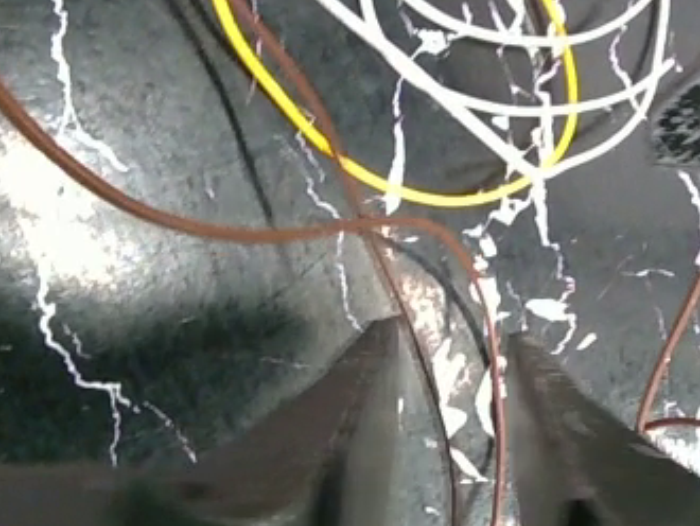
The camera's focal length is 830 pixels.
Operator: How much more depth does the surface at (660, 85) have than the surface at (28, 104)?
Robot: About 7.6 cm
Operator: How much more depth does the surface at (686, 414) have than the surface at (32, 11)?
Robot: About 9.0 cm
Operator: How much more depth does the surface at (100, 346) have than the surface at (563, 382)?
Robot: About 3.9 cm
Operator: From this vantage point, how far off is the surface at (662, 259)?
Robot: About 22.2 cm
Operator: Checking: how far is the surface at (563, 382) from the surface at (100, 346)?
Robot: About 8.1 cm
